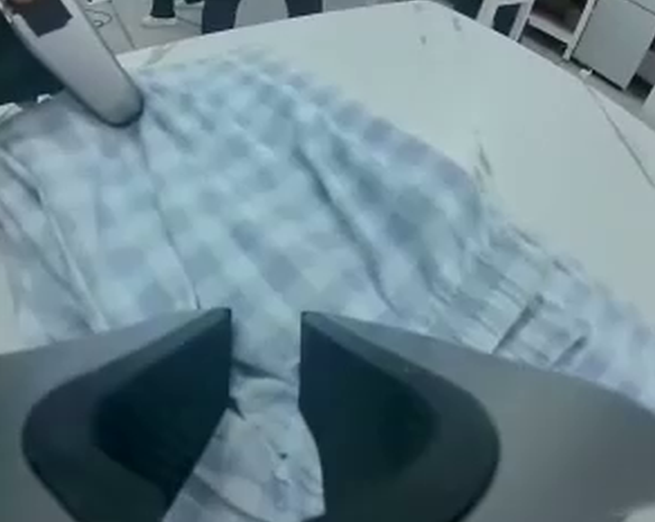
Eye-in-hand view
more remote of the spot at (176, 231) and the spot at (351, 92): The spot at (351, 92)
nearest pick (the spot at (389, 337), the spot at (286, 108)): The spot at (389, 337)
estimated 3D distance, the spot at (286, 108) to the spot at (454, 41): 25.4cm
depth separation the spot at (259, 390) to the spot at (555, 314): 3.1cm
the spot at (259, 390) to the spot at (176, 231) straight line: 7.4cm
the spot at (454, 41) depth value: 31.2cm
